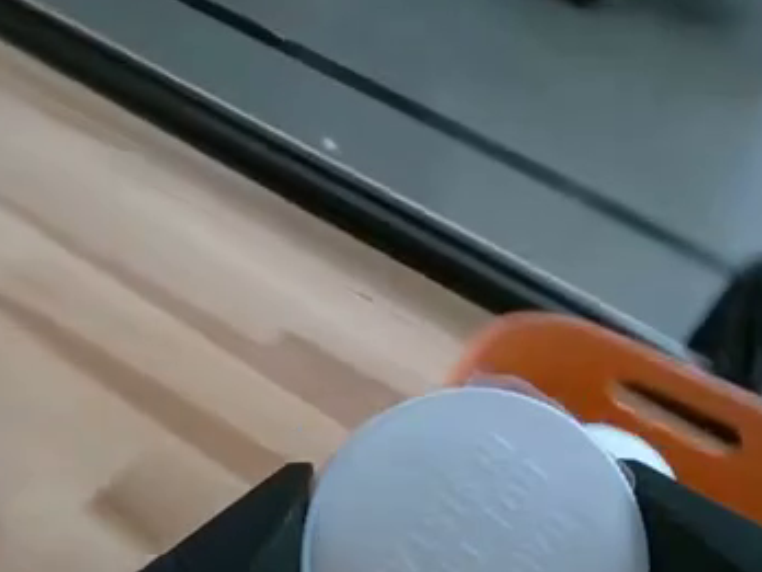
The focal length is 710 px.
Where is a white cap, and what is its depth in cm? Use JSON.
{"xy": [474, 546], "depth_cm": 8.9}
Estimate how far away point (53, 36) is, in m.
0.414
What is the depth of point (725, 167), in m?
2.006
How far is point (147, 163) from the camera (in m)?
0.381
